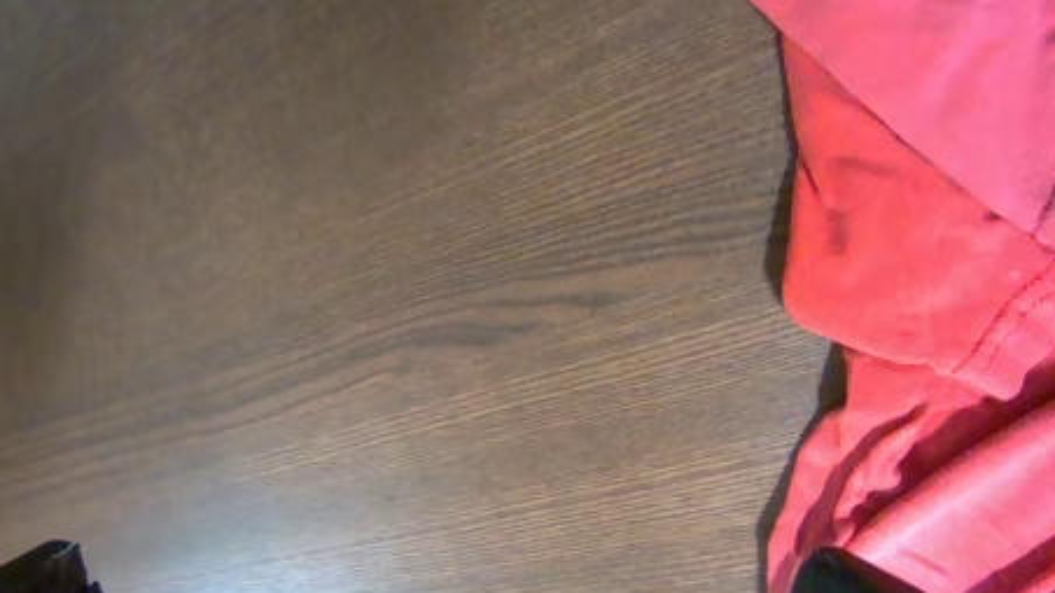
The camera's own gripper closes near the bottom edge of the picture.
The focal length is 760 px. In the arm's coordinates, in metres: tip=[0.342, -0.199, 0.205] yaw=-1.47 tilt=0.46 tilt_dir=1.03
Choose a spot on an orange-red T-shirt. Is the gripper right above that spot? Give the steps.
Orange-red T-shirt: at (979, 12)
Going straight down, the gripper lands at: (652, 315)
Error right in the picture ≈ 0.095 m
Error up in the picture ≈ 0.102 m
Picture right, in the arm's axes = (cos(yaw), sin(yaw)) = (cos(-1.47), sin(-1.47)) = (0.101, -0.995)
Picture up, in the arm's axes = (-sin(yaw), cos(yaw)) = (0.995, 0.101)
Move = error right × picture right + error up × picture up = 0.095 × (0.101, -0.995) + 0.102 × (0.995, 0.101) = (0.111, -0.084) m
Goal = tip + move = (0.342, -0.199) + (0.111, -0.084) = (0.453, -0.283) m
Distance to move = √(0.111² + (-0.084)²) = 0.139 m
Lined up (within 0.02 m)? 0.139 ≥ 0.02, so no
